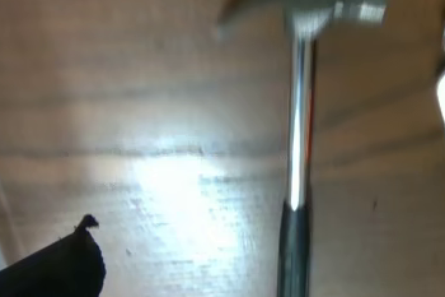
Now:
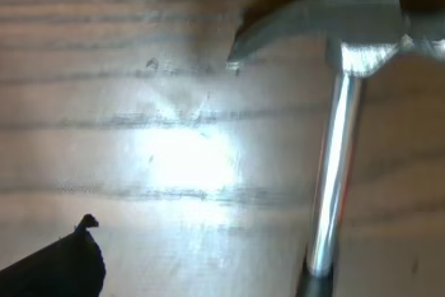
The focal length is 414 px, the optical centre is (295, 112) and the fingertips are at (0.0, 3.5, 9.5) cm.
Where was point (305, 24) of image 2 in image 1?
[266, 2]
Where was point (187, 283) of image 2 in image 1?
[192, 231]
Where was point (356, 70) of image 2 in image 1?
[305, 35]
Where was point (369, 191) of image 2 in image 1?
[329, 137]
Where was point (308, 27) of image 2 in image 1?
[268, 4]
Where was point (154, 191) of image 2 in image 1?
[163, 149]
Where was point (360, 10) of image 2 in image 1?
out of view
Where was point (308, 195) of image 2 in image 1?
[283, 144]
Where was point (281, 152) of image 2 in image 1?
[259, 108]
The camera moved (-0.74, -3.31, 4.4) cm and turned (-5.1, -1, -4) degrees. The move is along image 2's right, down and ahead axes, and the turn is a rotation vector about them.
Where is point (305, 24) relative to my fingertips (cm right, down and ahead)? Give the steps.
Match in image 1: (266, 2)
Lens distortion: small
Corrected for the turn = (266, 2) rotated by (5.1, 1, 4) degrees = (282, -40)
Disparity in y = -40 − 24 = -64 px
Pixels from centre = -40 − 112 = -152 px
Depth = (focal length × move down − pixels from centre × move ahead) ÷ disparity = (414 × (-3.31) − (-152) × 4.4) ÷ (-64) = (-1370.34 − (-668.8)) ÷ (-64) = -701.54 ÷ (-64) = 11.0 cm
Right of the camera = (x − centre x) × depth ÷ focal length = (305 − 295) × 11.0 ÷ 414 = 0.3 cm
Down from the camera = (y − centre y) × depth ÷ focal length = (24 − 112) × 11.0 ÷ 414 = -2.3 cm
Offset = (right, down, depth) − fingertips = (0.3, -2.3, 11.0) − (0.0, 3.5, 9.5) = (0.3, -5.8, 1.5) cm
Is that point where the fingertips would close? no
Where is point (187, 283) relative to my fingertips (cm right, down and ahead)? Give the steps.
Match in image 1: (192, 231)
Lens distortion: small
Corrected for the turn = (192, 231) rotated by (5.1, 1, 4) degrees = (195, 185)
Disparity in y = 185 − 283 = -98 px
Pixels from centre = 185 − 112 = 73 px
Depth = (focal length × move down − pixels from centre × move ahead) ÷ disparity = (414 × (-3.31) − 73 × 4.4) ÷ (-98) = (-1370.34 − 321.2) ÷ (-98) = -1691.54 ÷ (-98) = 17.3 cm
Right of the camera = (x − centre x) × depth ÷ focal length = (187 − 295) × 17.3 ÷ 414 = -4.5 cm
Down from the camera = (y − centre y) × depth ÷ focal length = (283 − 112) × 17.3 ÷ 414 = 7.1 cm
Offset = (right, down, depth) − fingertips = (-4.5, 7.1, 17.3) − (0.0, 3.5, 9.5) = (-4.5, 3.6, 7.8) cm
Is that point where the fingertips would close? no
